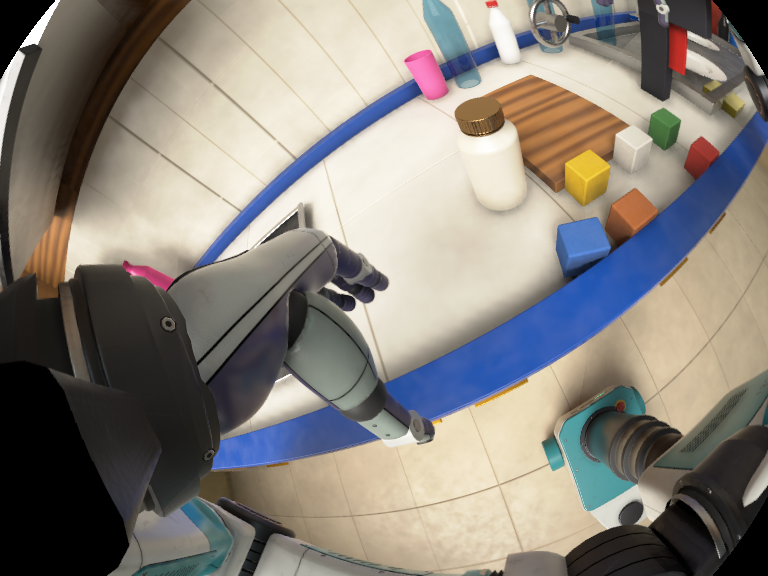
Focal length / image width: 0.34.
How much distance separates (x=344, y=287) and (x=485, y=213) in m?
0.24

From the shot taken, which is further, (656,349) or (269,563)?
(656,349)

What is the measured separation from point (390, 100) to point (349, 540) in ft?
6.32

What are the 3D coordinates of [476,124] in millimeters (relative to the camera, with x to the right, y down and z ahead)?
(92, -162, 215)

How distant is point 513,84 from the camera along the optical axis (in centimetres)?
37.7

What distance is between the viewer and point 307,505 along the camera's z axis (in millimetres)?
1174

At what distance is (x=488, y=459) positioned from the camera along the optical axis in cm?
89.4

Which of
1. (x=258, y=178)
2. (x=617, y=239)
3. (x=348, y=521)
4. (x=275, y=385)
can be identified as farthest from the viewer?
(x=348, y=521)

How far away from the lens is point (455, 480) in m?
0.92

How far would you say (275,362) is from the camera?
67 mm

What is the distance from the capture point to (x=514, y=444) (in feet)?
2.85

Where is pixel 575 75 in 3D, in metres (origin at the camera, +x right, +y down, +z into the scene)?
(0.419, -0.465, 0.330)

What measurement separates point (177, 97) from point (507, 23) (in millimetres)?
794

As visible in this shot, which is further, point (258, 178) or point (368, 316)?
point (258, 178)

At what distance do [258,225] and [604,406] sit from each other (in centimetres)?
123.4

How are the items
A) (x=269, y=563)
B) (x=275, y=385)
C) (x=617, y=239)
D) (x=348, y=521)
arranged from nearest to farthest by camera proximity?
(x=269, y=563), (x=617, y=239), (x=275, y=385), (x=348, y=521)

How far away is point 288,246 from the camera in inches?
3.71

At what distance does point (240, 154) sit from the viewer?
565 mm

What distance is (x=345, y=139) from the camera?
1.995 ft

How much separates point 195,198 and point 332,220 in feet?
1.60

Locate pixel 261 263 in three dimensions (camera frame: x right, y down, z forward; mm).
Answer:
(-38, -8, 76)

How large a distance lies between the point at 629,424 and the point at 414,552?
115.1 centimetres

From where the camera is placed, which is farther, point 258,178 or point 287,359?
point 258,178
